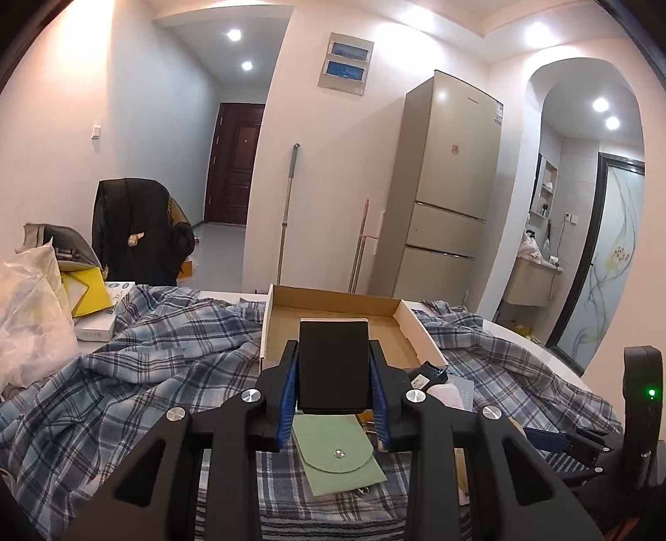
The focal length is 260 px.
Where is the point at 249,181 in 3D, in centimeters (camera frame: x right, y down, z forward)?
(-138.9, -165.8, 387.1)

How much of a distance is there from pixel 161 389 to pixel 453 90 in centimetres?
167.2

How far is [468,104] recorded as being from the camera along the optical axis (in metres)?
1.056

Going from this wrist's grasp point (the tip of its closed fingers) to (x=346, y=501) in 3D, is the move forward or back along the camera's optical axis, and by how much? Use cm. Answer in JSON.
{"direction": "forward", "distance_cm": 2.5}

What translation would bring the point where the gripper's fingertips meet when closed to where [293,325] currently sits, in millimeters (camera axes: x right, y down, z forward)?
(-61, 34, 261)

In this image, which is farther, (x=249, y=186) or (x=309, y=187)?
(x=249, y=186)

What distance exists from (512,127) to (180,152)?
3530mm

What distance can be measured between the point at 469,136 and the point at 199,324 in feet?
5.066

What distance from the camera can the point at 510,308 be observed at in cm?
233.5

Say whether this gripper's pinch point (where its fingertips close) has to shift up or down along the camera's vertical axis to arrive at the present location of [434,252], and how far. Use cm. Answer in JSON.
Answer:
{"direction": "up", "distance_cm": 20.0}

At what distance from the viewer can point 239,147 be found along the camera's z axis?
3.643 meters

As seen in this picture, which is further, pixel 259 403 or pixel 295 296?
pixel 295 296

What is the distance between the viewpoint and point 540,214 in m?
1.908

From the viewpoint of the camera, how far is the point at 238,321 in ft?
1.176

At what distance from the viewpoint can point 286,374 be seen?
86 mm

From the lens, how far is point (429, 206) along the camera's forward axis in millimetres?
1287

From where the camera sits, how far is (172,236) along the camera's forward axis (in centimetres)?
120.8

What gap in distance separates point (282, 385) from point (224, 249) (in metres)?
3.179

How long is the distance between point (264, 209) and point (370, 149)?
84.2 cm

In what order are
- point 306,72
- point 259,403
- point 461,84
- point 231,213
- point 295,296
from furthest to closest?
point 231,213
point 306,72
point 461,84
point 295,296
point 259,403

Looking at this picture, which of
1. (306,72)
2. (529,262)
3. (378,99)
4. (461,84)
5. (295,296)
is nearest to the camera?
(295,296)

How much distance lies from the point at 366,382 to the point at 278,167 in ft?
5.573

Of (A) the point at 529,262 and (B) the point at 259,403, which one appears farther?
(A) the point at 529,262

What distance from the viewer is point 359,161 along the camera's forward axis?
5.266 ft

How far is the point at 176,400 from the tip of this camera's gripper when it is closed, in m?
0.210

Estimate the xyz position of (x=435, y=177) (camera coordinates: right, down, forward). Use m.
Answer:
(0.554, -0.560, 1.226)

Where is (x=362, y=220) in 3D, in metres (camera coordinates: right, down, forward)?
(0.192, -0.388, 1.601)
